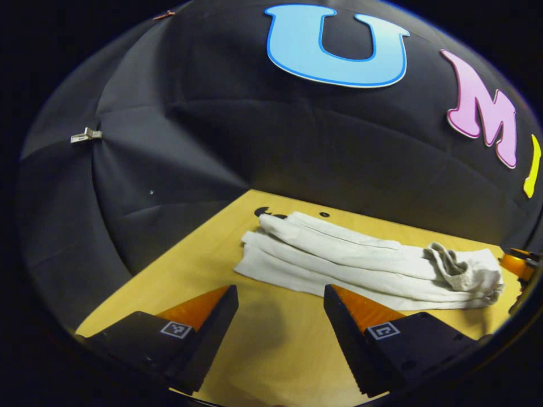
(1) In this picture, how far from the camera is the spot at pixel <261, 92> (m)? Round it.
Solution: Its depth is about 0.32 m.
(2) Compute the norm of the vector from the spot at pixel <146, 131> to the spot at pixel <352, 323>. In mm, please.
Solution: My estimate is 610 mm.
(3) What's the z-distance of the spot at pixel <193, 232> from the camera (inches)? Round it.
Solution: That's 13 in.
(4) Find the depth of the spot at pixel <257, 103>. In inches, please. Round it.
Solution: Looks like 14 in.
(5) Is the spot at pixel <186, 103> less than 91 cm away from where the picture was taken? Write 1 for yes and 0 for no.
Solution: 1
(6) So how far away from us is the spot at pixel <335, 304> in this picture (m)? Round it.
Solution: The depth is 0.11 m.
